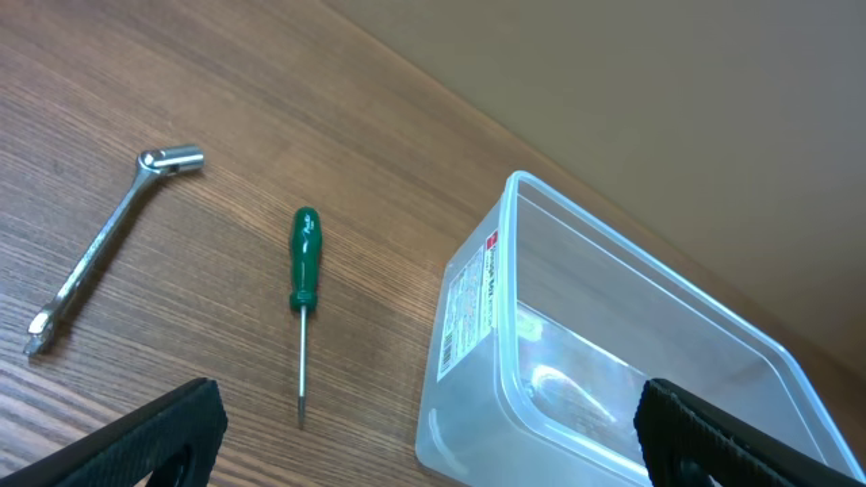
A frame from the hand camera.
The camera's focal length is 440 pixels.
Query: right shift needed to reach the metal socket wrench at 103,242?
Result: no
